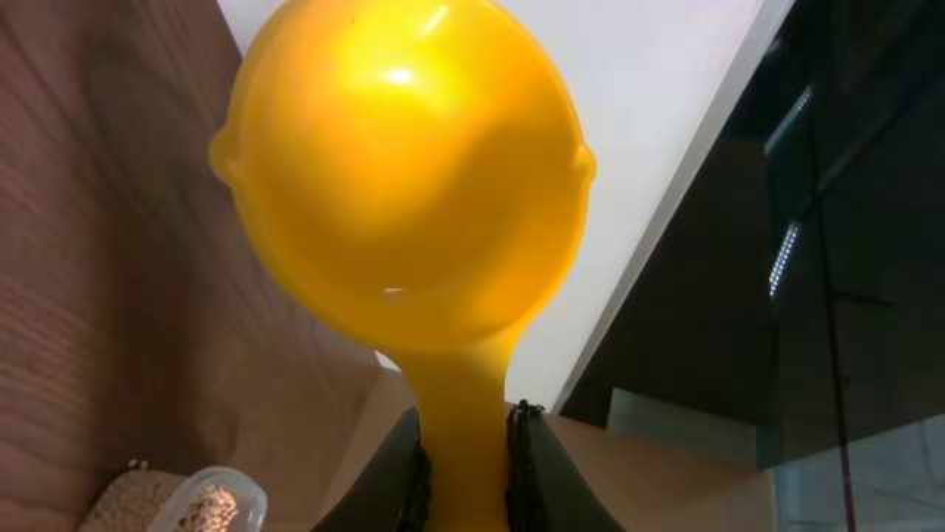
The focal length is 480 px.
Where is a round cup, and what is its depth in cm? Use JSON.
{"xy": [400, 164], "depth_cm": 9.6}
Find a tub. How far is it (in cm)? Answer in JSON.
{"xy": [216, 507], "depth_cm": 41.0}
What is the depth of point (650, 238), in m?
0.450
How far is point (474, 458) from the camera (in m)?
0.079
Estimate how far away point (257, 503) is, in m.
0.462
